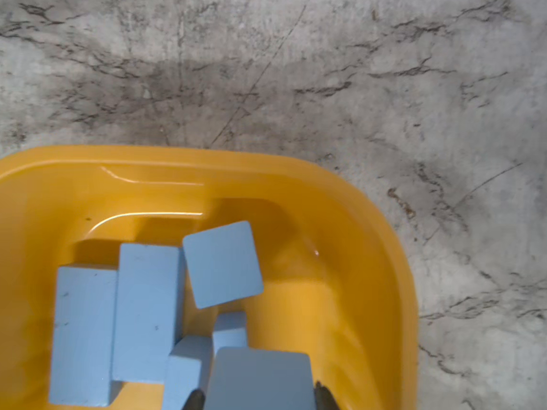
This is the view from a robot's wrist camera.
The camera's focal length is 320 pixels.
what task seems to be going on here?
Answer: moving blue blocks into or out of a tub
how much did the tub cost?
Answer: can't tell from the photo
What is the yellow tub @ (x=161, y=157)'s position relative to the fingertips, in the tool frame?
Answer: left by 3 centimetres, up by 6 centimetres, forward by 4 centimetres
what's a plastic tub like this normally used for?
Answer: it's used for holding or storing things.
